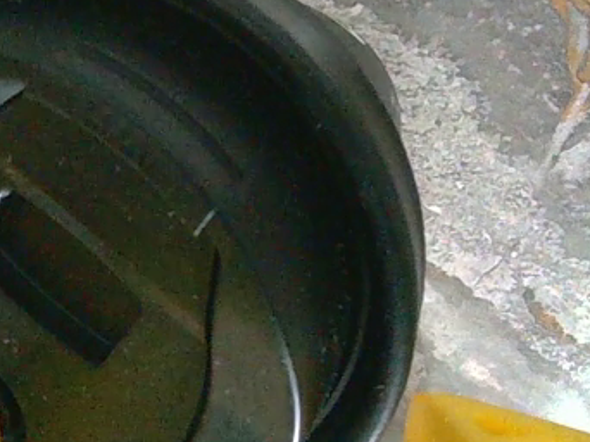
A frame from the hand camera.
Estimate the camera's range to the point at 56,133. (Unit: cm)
7.0 cm
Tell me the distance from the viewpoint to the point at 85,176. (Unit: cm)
7.1 cm
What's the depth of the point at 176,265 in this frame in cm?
7.2 cm
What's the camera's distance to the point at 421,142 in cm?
18.7 cm
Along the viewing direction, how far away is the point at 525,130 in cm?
18.1 cm
